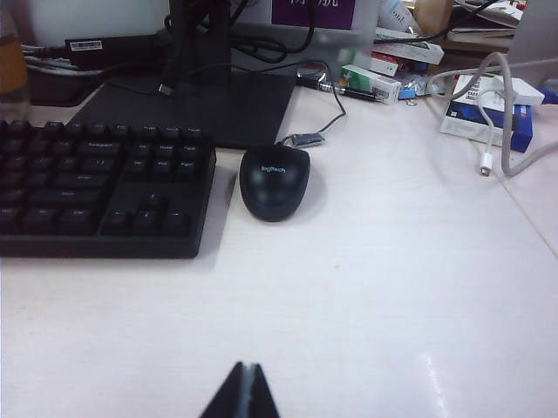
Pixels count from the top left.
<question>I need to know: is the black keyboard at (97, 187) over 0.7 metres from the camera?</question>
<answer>no</answer>
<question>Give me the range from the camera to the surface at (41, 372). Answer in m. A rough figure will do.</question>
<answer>0.22 metres</answer>
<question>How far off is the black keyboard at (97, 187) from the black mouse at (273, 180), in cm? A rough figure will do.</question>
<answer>13 centimetres</answer>
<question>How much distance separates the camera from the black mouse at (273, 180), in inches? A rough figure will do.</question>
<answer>13 inches</answer>
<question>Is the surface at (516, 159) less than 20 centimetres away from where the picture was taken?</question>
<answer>no</answer>
